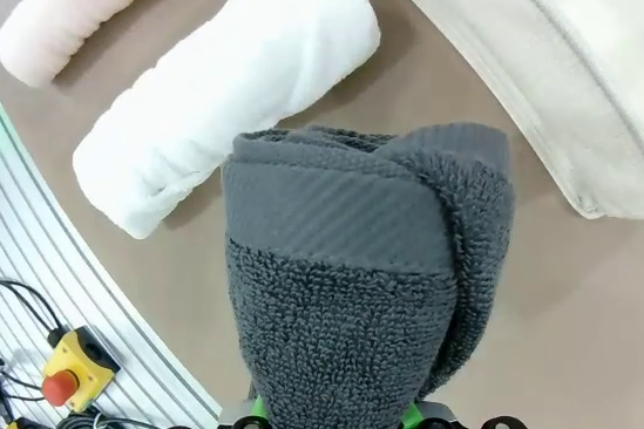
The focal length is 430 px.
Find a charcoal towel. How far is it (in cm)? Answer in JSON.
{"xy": [368, 240], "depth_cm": 8.8}
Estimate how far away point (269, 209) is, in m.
0.09
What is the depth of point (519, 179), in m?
0.28
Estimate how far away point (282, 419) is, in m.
0.11
